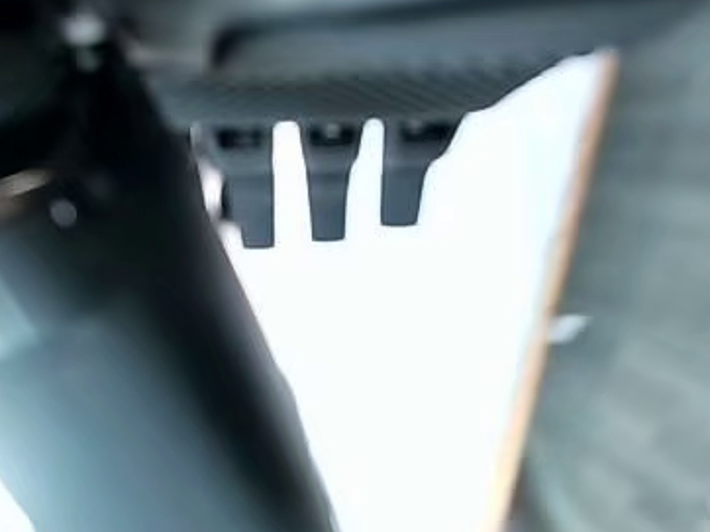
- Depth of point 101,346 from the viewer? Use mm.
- 54 mm
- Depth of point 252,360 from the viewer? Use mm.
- 66 mm
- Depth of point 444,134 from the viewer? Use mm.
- 111 mm
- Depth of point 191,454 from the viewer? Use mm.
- 62 mm
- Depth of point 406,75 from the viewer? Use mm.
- 67 mm
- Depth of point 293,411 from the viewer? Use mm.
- 73 mm
